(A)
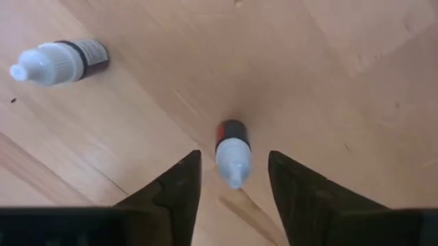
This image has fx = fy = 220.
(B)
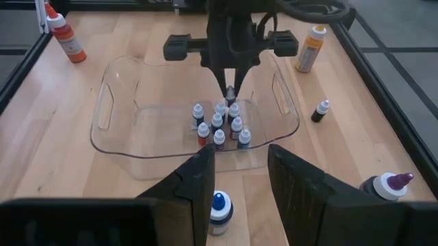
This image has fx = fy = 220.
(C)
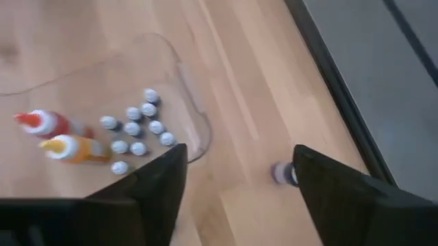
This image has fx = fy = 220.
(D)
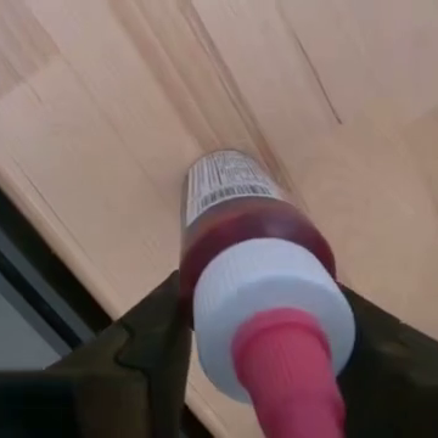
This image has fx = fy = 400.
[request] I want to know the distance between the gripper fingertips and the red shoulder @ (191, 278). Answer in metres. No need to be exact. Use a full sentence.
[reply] Measured from the fingertips, the red shoulder @ (191, 278) is 0.03 m away.
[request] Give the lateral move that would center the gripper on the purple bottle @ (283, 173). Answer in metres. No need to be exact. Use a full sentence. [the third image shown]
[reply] For the fingers to line up with the purple bottle @ (283, 173), the hand should shift 0.08 m to the right.
